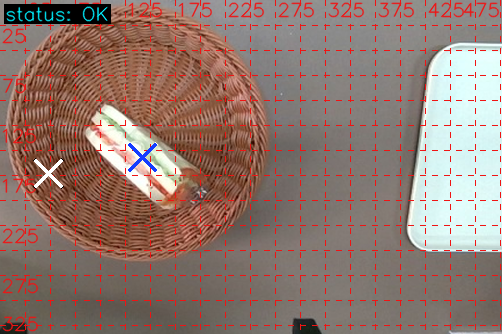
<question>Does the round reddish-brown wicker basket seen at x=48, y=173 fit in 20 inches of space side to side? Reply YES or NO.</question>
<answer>YES</answer>
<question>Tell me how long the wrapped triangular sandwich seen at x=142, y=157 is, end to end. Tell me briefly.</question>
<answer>6.5 inches, roughly.</answer>
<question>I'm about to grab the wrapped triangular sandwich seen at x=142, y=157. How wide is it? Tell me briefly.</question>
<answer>Approximately 2.1 inches.</answer>
